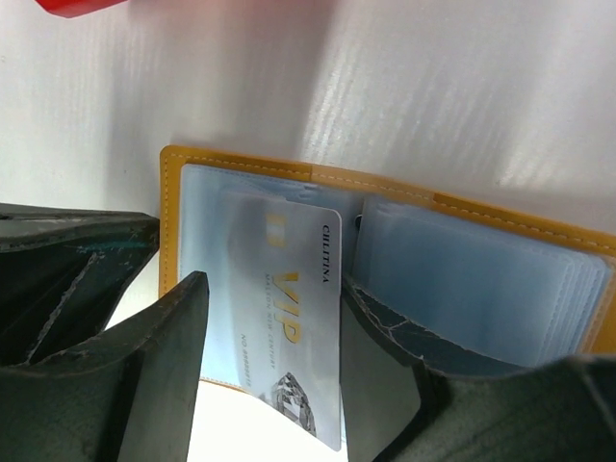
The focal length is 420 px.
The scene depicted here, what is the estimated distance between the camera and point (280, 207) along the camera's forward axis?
13.6 centimetres

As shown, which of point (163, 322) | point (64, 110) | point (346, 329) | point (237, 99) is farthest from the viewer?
point (64, 110)

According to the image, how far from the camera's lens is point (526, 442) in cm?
4.3

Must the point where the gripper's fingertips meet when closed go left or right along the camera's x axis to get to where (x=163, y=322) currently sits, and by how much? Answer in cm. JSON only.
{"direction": "left", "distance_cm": 1.8}

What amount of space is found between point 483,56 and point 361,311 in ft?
0.260

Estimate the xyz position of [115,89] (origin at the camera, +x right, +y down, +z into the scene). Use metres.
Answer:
(-0.075, -0.055, 0.157)

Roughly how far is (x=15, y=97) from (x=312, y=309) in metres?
0.159

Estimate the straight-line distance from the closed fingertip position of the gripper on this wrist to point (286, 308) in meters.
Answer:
0.013

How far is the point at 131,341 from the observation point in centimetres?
8.1

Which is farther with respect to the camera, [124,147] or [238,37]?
[124,147]

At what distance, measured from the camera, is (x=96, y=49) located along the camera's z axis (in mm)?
154

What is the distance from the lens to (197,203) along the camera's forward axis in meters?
0.156

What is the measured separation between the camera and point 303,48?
0.133 metres

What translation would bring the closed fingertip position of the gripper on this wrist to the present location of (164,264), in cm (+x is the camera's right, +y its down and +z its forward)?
(-4.7, -0.3, 2.3)

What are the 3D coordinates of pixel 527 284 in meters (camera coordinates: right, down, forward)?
(0.062, 0.015, 0.124)

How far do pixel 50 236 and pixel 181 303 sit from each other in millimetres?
47

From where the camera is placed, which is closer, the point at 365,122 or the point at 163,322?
the point at 163,322

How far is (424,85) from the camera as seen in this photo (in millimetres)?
127

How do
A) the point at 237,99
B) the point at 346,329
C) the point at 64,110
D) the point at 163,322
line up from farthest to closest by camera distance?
the point at 64,110 > the point at 237,99 > the point at 346,329 > the point at 163,322

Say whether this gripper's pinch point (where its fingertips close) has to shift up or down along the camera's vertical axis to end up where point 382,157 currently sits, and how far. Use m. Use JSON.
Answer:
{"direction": "up", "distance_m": 0.041}

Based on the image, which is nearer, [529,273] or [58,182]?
[529,273]

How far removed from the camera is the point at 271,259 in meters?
0.142

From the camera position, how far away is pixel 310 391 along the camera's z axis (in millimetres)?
148

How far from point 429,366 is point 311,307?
7.3 cm

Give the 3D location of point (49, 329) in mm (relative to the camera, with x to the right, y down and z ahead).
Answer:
(-81, 31, 122)

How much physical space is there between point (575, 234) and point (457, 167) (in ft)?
0.123

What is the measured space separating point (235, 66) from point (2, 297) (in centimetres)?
10.2
